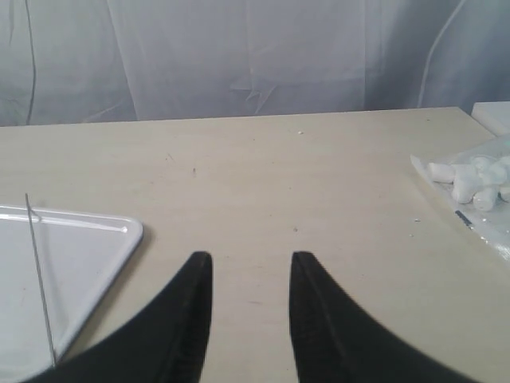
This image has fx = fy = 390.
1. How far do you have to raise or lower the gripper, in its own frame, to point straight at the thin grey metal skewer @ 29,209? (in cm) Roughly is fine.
Shift 13 cm down.
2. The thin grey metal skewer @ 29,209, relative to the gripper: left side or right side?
left
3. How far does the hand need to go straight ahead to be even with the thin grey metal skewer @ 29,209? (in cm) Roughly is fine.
32 cm along the approach axis.
